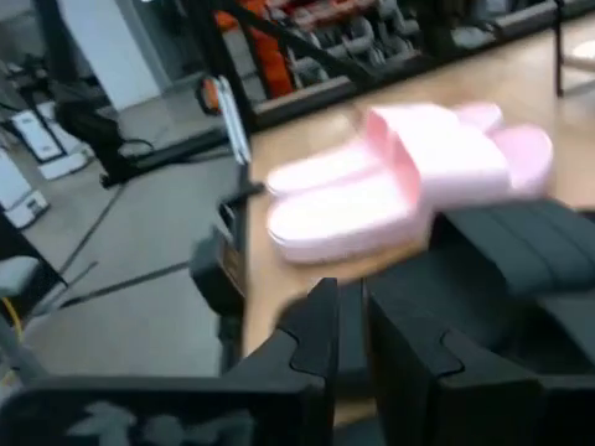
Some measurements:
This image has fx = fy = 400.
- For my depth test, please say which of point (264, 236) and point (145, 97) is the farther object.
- point (145, 97)
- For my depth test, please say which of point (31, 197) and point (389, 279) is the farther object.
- point (31, 197)
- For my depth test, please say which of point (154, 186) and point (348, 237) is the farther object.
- point (154, 186)
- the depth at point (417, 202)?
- 303 mm
